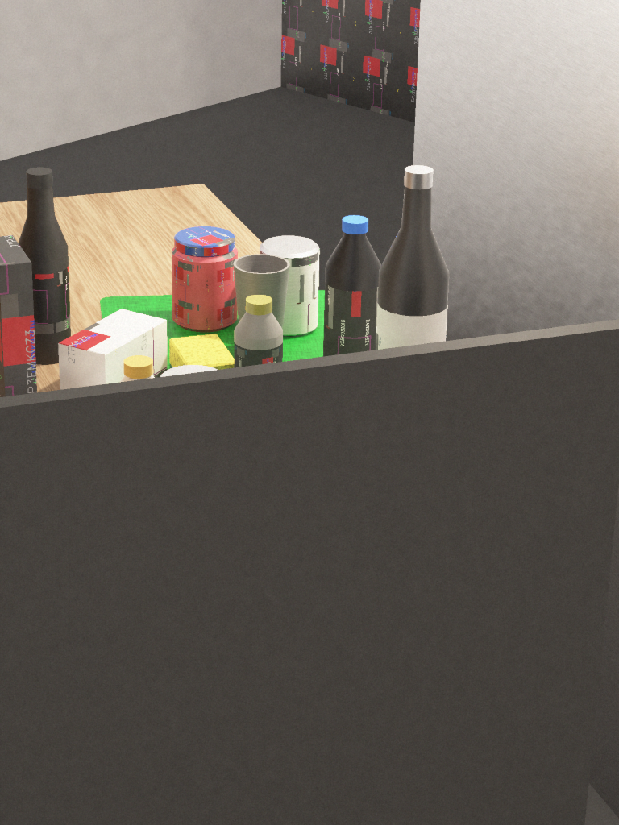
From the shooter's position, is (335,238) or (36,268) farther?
(335,238)

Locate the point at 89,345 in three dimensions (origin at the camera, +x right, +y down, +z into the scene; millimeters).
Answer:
(-248, -76, 2152)

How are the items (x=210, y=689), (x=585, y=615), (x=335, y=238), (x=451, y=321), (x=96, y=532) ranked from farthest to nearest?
(x=335, y=238) > (x=451, y=321) > (x=585, y=615) > (x=210, y=689) > (x=96, y=532)

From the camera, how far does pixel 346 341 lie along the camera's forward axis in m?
2.234

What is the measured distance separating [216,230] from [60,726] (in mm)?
859

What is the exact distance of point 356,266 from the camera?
220.0cm

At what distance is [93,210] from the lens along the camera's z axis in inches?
109.98

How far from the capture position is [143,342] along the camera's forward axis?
219.3cm

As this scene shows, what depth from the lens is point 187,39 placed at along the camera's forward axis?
5.716 metres

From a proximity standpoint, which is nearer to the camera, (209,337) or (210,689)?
(210,689)

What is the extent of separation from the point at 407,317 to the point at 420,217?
108 mm

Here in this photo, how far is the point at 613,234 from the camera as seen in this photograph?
2.455 m

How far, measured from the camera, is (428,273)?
6.654 feet

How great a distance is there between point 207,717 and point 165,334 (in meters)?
0.615

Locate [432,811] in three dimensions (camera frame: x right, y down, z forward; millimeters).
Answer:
(121, 394, 1888)

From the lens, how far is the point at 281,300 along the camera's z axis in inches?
89.85

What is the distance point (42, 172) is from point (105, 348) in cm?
22.7
